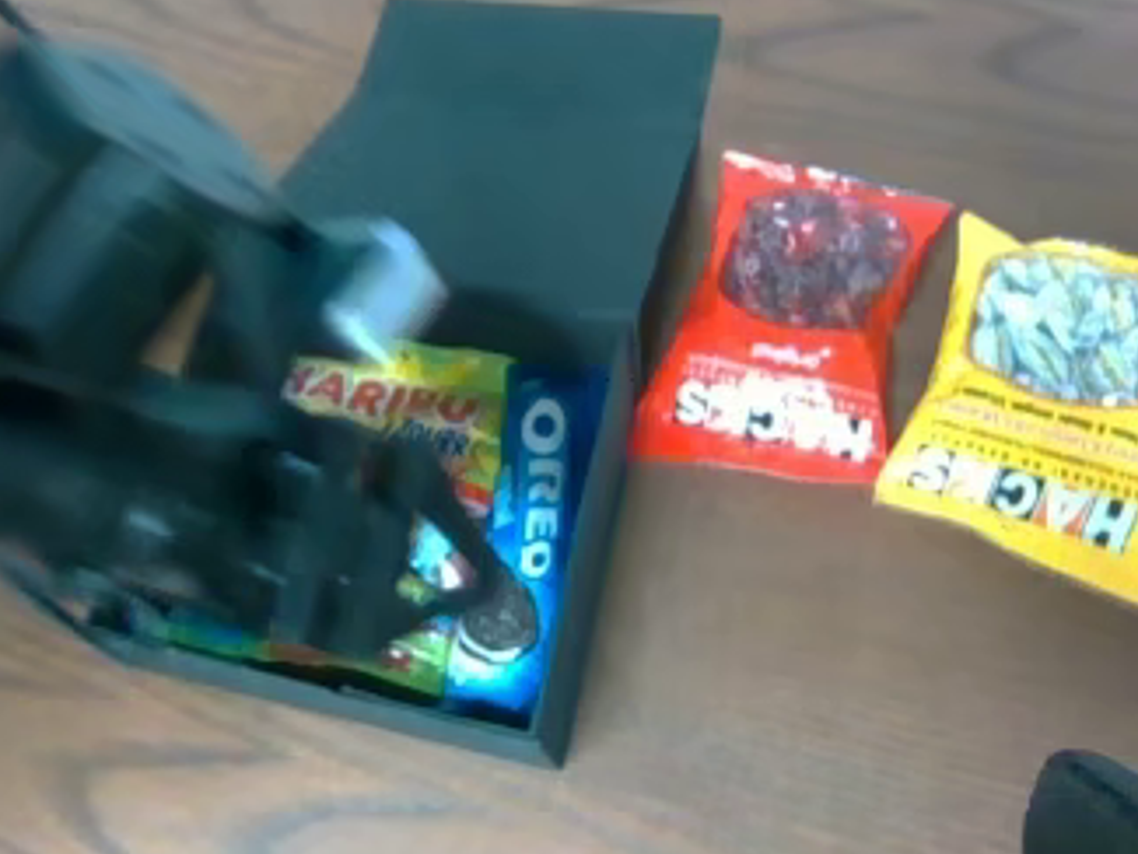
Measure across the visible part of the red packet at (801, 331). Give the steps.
True span ≈ 9.1 cm
Edges: (692, 302), (888, 355)
Span in the image = √((888 − 692)² + (355 − 302)²) = 203 px
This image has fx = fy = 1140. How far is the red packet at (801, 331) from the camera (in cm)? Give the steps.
Depth = focal length × true span ÷ span in the image = 1140 × 9.1 ÷ 203 = 51.1 cm
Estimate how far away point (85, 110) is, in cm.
23.0
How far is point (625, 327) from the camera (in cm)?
48.2
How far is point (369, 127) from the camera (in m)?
0.628
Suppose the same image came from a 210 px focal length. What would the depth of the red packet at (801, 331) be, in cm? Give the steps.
Depth = focal length × true span ÷ span in the image = 210 × 9.1 ÷ 203 = 9.4 cm
